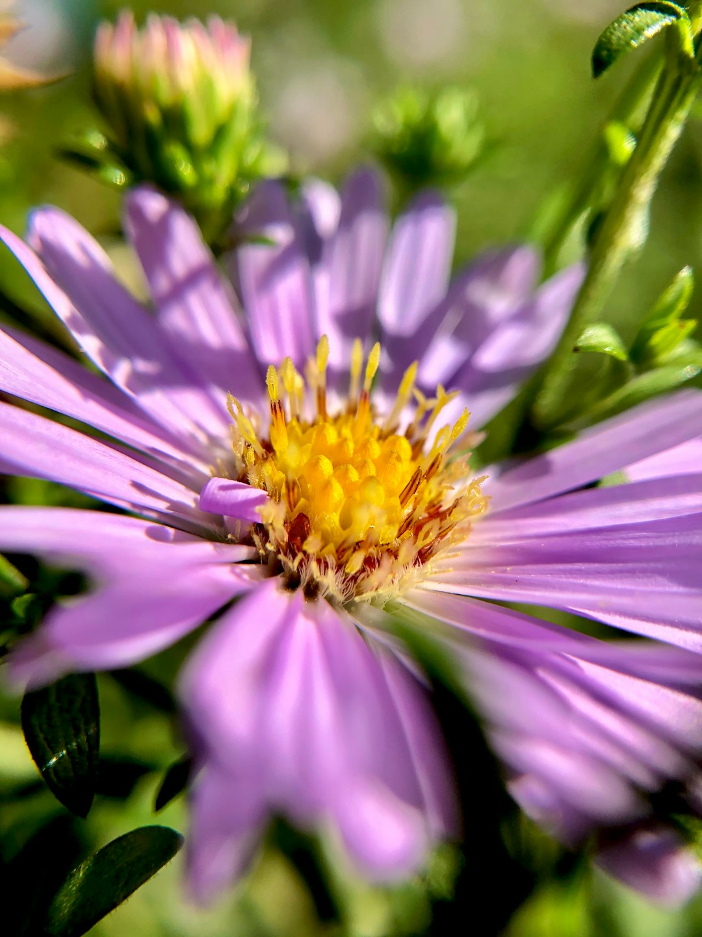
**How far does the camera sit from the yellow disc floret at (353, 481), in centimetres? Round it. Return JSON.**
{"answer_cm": 5}

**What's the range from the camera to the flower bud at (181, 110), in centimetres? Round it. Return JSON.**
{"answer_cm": 6}

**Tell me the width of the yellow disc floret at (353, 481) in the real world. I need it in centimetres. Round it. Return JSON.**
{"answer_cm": 1}

